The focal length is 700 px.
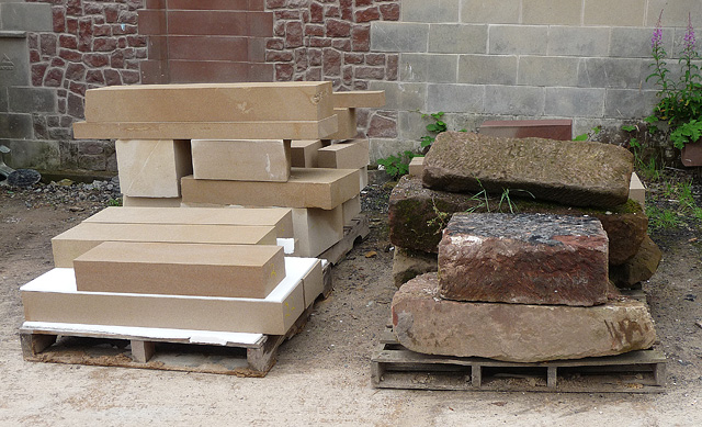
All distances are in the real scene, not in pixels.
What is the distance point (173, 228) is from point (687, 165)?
590 cm

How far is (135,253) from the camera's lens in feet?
13.9

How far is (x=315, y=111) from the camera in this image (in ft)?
16.3

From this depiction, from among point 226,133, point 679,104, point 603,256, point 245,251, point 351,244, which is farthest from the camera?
point 679,104

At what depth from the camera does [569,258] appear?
3.50 meters

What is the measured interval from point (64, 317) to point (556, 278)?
2.89 meters

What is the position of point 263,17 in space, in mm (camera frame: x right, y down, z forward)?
(-1065, -2399, 8516)

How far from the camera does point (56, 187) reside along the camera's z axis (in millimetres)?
8852

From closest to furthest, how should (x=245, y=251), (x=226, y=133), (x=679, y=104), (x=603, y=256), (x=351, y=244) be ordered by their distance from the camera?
1. (x=603, y=256)
2. (x=245, y=251)
3. (x=226, y=133)
4. (x=351, y=244)
5. (x=679, y=104)

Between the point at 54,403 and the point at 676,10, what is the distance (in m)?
7.12

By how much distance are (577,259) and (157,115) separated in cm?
334

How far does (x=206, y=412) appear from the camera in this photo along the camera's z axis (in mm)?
3633

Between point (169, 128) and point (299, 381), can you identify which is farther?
point (169, 128)

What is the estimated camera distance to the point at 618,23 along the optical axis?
768cm

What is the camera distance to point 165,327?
13.4ft

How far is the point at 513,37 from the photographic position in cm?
794

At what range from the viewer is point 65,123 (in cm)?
913

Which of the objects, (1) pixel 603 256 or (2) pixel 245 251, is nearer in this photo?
(1) pixel 603 256

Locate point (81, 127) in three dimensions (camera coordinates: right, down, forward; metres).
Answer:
(-2.14, -0.68, 5.54)

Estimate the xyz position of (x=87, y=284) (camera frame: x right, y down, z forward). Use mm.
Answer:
(-1583, 428, 4184)

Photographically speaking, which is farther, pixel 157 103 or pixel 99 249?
pixel 157 103

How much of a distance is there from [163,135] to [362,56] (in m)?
3.67

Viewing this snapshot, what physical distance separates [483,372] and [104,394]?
2104mm
